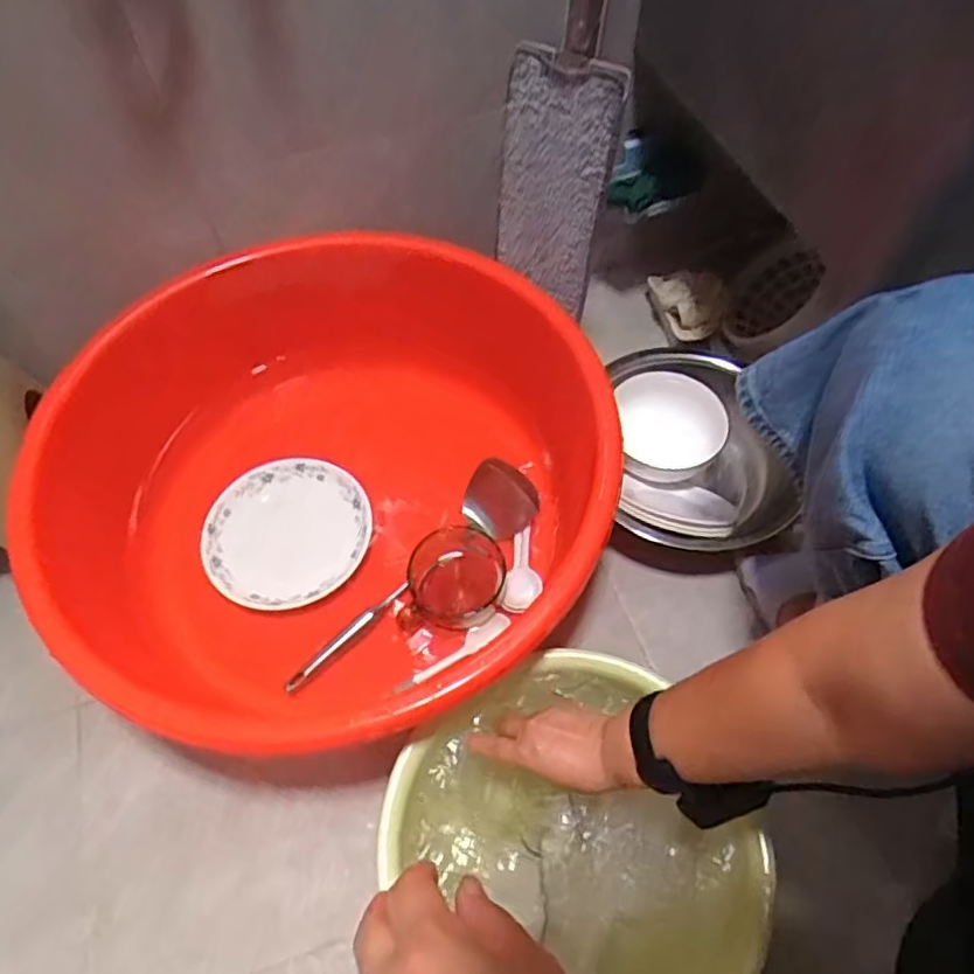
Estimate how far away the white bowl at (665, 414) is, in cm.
95.6
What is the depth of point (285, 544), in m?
0.83
